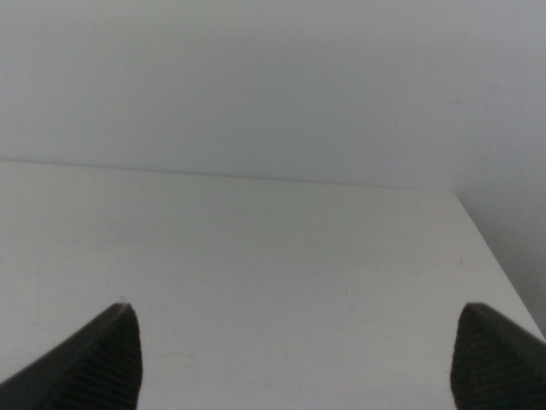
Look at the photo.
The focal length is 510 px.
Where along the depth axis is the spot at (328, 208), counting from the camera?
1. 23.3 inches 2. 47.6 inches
1
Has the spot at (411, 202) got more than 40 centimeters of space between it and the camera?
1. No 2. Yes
2
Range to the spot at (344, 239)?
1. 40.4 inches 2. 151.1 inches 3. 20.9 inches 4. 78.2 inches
3
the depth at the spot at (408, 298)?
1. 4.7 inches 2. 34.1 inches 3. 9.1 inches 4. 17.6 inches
4
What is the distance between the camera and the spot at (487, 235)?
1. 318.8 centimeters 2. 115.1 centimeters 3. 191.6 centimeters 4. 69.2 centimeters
4
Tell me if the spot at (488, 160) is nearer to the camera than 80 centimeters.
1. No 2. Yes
2
